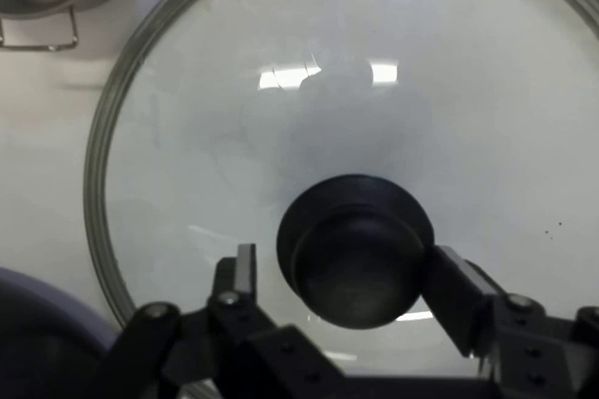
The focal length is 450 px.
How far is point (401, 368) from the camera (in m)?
0.235
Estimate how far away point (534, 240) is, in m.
0.205
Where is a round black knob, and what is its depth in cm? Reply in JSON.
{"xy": [356, 229], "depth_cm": 16.4}
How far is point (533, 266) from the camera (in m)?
0.209
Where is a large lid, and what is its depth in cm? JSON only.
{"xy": [466, 99], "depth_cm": 19.2}
